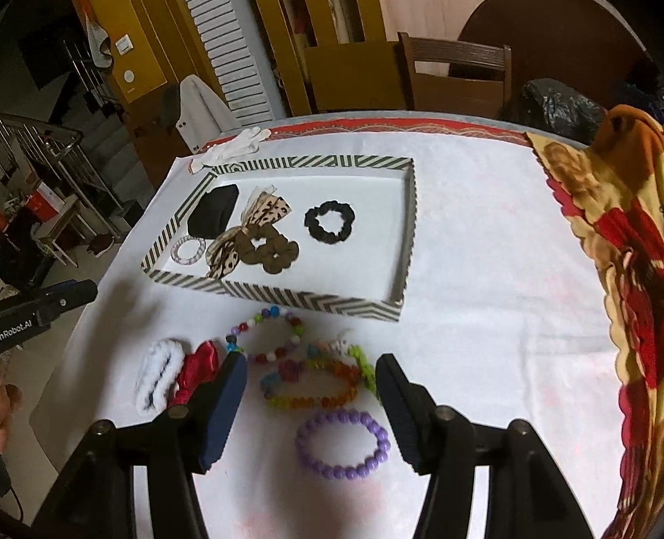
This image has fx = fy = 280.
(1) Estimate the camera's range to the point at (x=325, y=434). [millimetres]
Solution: 194 mm
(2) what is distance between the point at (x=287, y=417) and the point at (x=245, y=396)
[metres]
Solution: 0.045 m
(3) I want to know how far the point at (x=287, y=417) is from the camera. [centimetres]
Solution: 20.7 cm
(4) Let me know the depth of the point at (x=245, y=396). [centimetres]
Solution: 22.2 cm
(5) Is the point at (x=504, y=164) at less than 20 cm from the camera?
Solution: no
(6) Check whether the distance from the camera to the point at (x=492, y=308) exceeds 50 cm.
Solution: no
